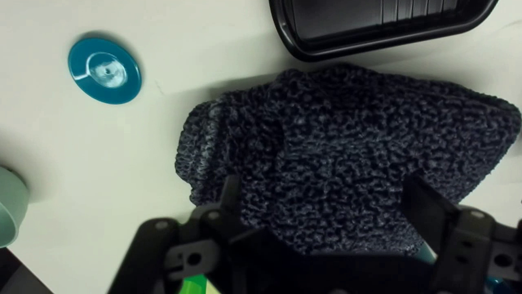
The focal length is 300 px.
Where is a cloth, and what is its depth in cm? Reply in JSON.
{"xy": [323, 135], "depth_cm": 31.3}
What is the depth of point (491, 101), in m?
0.356
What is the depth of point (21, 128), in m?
0.493
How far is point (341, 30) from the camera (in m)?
0.379
